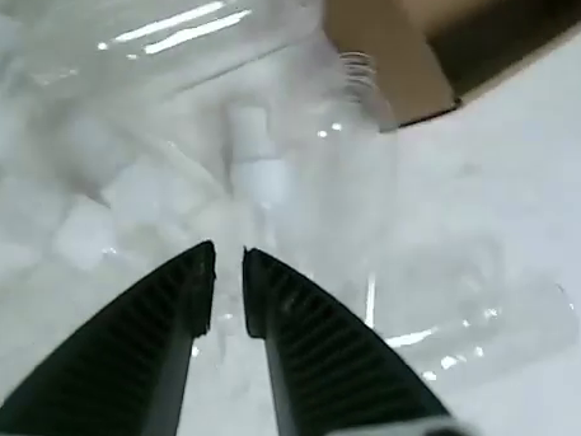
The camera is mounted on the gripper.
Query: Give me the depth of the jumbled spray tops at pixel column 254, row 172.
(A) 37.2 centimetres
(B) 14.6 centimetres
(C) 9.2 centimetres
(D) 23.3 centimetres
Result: D
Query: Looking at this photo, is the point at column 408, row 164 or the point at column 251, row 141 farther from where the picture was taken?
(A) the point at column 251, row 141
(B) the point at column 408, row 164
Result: B
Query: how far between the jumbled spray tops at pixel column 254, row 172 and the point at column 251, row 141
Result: 1.3 centimetres
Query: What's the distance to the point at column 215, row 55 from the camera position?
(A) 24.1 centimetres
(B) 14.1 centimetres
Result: A
